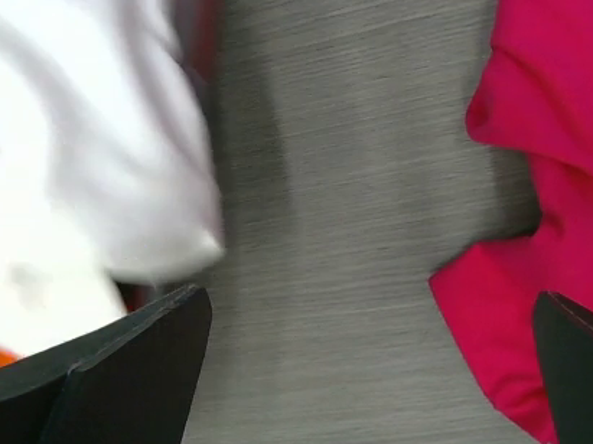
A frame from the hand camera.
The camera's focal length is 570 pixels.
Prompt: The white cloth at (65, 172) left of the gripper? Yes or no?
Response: Yes.

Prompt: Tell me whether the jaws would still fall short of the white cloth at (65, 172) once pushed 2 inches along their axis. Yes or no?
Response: Yes.

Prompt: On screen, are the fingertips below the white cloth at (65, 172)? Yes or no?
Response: Yes.

